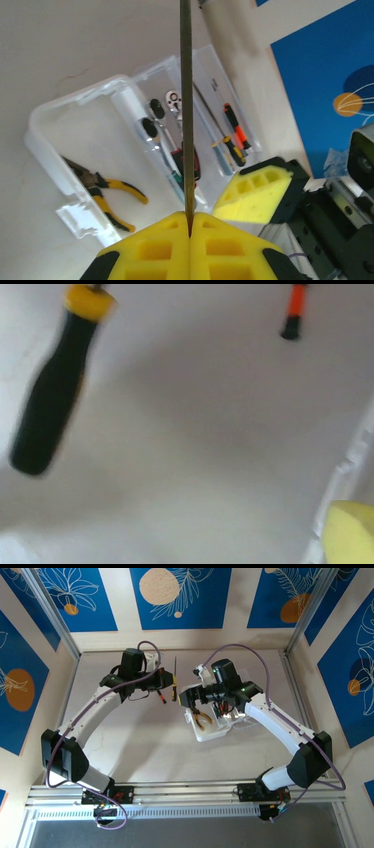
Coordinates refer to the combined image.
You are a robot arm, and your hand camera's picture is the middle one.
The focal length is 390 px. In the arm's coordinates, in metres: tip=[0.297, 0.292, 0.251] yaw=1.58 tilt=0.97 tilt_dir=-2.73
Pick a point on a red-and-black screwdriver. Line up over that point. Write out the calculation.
Red-and-black screwdriver: at (297, 291)
Where the gripper would land: (299, 538)
Offset right in the picture ≈ 0.029 m
Offset up in the picture ≈ 0.198 m
Picture right, in the arm's axes = (cos(yaw), sin(yaw)) = (cos(1.58), sin(1.58)) = (-0.009, 1.000)
Picture up, in the arm's axes = (-sin(yaw), cos(yaw)) = (-1.000, -0.009)
Move = offset right · picture right + offset up · picture up = 0.029 · (-0.009, 1.000) + 0.198 · (-1.000, -0.009) = (-0.198, 0.027) m
New position = tip + move = (0.297, 0.292) + (-0.198, 0.027) = (0.099, 0.319) m
Distance to move = √((-0.198)² + 0.027²) = 0.200 m
Lined up before moving (within 0.02 m)? 0.200 ≥ 0.02, so no
